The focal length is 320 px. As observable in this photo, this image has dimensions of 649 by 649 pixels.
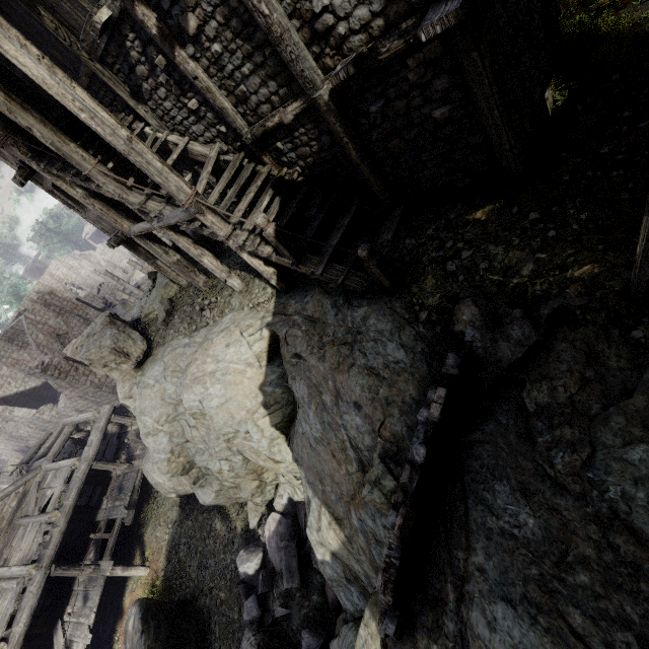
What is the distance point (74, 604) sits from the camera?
1320cm

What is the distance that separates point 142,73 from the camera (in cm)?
711

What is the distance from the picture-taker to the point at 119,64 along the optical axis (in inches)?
283

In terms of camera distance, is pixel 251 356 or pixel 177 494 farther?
pixel 177 494

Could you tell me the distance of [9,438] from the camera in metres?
31.8

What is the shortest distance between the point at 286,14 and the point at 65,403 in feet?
98.3

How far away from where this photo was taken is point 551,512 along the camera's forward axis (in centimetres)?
351

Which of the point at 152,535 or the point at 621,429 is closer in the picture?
the point at 621,429

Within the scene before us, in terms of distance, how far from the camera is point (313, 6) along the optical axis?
4516 mm

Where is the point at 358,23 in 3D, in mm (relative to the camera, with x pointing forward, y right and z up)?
(4562, 478, 4227)

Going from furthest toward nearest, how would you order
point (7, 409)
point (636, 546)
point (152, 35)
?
point (7, 409), point (152, 35), point (636, 546)

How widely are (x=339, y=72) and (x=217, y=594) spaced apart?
16.3 meters

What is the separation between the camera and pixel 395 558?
3693mm

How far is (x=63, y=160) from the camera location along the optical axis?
8102mm

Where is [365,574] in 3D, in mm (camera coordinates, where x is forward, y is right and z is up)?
(5500, 696, -4237)

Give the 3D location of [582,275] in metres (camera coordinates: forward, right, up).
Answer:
(4.48, 3.56, 0.68)

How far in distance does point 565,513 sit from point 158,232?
3090cm

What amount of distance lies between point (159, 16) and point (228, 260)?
7.19 metres

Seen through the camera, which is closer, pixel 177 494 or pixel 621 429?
pixel 621 429

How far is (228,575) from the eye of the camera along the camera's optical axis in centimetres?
1224

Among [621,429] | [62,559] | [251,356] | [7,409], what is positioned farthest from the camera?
[7,409]

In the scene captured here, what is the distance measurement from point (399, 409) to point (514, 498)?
1.86 m

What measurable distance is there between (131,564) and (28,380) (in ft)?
95.4
